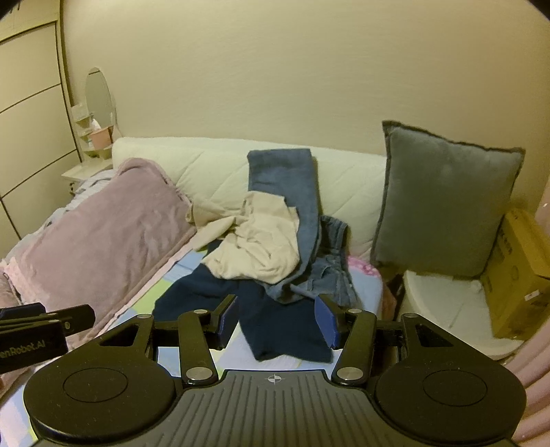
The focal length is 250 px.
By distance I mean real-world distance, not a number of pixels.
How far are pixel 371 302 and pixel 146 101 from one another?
135.7cm

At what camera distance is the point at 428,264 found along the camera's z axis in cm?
64.7

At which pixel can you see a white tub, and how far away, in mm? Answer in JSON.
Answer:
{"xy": [447, 303], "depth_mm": 589}

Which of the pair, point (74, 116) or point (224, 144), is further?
point (74, 116)

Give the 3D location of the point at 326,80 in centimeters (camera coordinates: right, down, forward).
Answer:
(16.7, -51.1, 70.0)

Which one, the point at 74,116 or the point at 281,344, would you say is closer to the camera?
the point at 281,344

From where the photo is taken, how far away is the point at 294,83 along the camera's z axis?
74.9cm

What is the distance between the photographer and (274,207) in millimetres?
779

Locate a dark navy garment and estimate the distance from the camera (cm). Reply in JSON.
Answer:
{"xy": [281, 320], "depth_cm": 58.5}

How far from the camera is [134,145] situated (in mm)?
1153

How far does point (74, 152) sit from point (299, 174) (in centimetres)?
207.3

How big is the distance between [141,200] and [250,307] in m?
0.606

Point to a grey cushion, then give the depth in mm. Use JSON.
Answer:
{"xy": [443, 199], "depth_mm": 544}

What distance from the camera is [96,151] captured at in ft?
4.848

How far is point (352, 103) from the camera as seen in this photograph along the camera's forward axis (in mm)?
708

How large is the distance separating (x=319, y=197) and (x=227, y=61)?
2.091ft

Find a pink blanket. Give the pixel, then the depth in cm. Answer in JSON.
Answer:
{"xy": [96, 241], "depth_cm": 73.4}

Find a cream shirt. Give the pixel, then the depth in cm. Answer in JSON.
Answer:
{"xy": [258, 247], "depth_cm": 70.1}

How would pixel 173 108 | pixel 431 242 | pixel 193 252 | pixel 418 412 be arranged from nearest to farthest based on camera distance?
pixel 418 412, pixel 431 242, pixel 193 252, pixel 173 108

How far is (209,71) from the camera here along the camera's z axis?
2.795 feet

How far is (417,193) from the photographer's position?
0.569 metres

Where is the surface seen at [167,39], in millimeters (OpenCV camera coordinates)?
(-480, -908, 825)

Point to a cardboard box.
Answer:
(519, 271)
